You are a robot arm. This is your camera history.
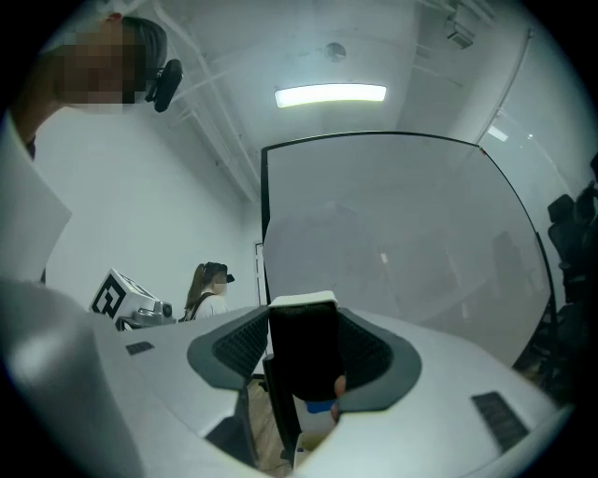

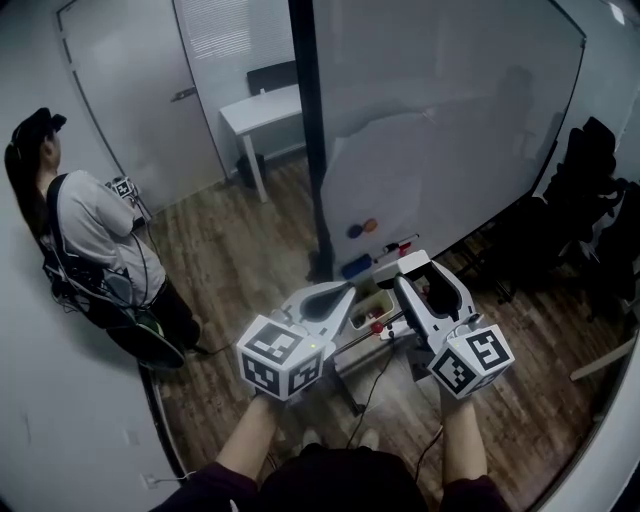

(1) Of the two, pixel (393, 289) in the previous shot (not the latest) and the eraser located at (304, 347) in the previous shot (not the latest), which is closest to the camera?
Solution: That would be the eraser located at (304, 347) in the previous shot (not the latest).
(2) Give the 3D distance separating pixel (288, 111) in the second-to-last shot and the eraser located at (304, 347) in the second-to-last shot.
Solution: That's roughly 2477 mm.
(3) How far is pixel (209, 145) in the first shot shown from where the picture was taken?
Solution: About 1811 mm from the camera.
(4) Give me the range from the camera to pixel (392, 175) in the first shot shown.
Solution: Maybe 320 mm.
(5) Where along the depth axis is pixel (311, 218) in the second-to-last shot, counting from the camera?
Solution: About 290 mm.
